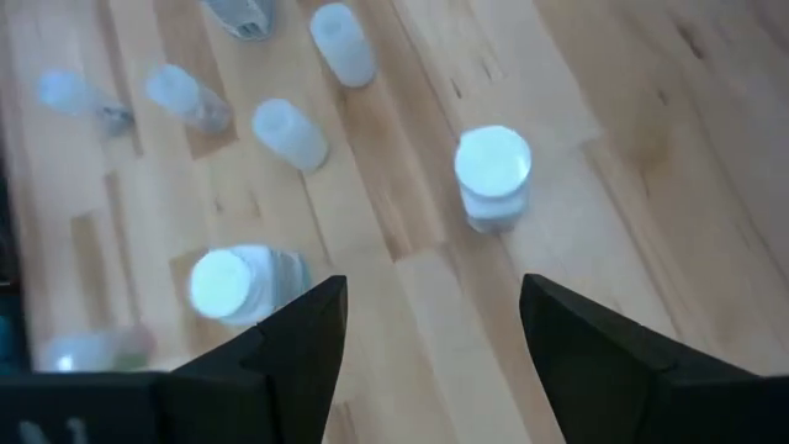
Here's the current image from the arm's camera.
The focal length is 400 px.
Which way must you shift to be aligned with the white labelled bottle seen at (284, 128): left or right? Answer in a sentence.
Relative to my fingers, the white labelled bottle seen at (284, 128) is on my left.
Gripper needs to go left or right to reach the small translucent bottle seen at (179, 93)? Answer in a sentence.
To grasp the small translucent bottle seen at (179, 93), the jaws have to slide left.
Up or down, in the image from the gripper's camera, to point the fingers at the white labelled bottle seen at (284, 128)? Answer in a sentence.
To line up on the white labelled bottle seen at (284, 128), the camera view shows the gripper should go up.
